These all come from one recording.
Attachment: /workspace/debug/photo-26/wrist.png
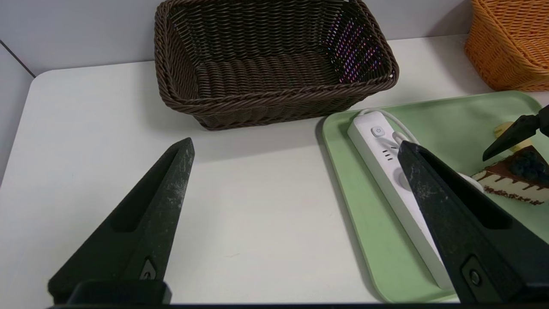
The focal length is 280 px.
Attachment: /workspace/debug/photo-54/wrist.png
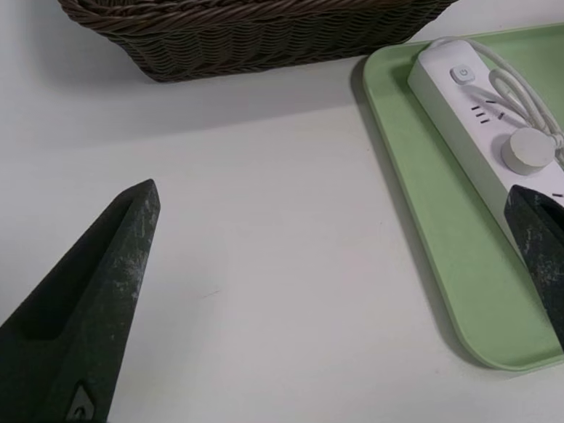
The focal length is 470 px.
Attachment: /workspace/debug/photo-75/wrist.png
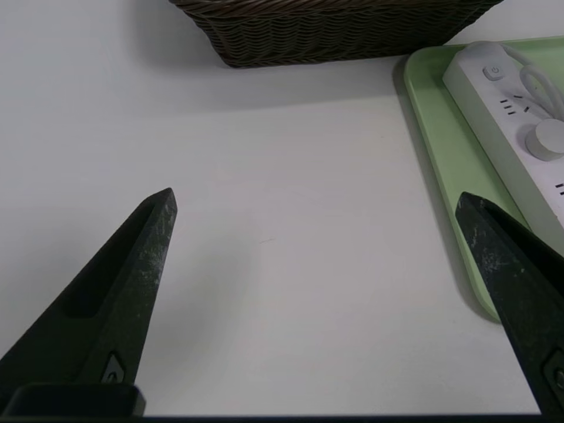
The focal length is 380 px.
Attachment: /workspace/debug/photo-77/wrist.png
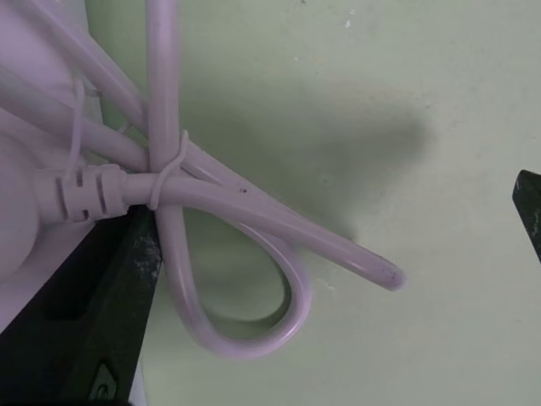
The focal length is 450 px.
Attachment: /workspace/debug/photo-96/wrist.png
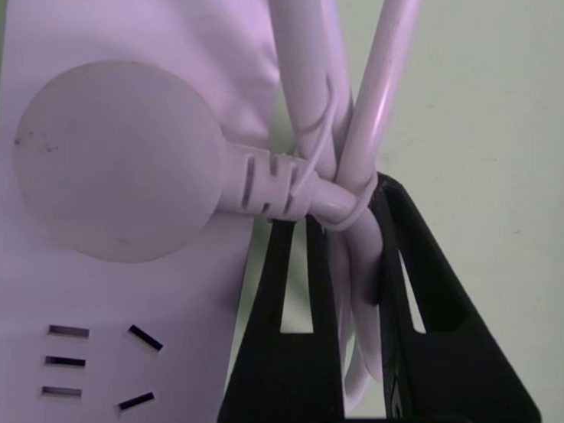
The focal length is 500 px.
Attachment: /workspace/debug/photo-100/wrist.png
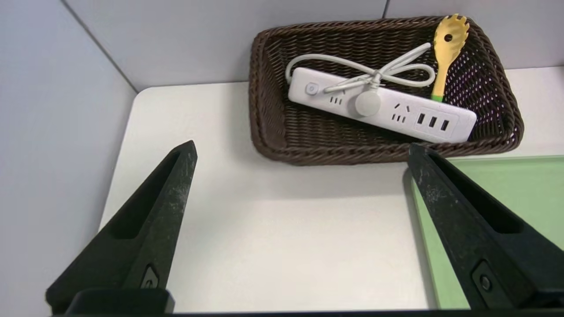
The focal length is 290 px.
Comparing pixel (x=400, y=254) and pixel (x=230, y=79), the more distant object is pixel (x=230, y=79).
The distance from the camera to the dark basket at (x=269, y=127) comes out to 35.2 cm.
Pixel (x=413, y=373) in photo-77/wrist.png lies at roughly 16.6 cm from the camera.
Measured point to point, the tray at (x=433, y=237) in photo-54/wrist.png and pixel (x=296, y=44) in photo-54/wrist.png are 17.8 cm apart.
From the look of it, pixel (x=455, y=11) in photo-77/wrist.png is 14.0 cm from the camera.
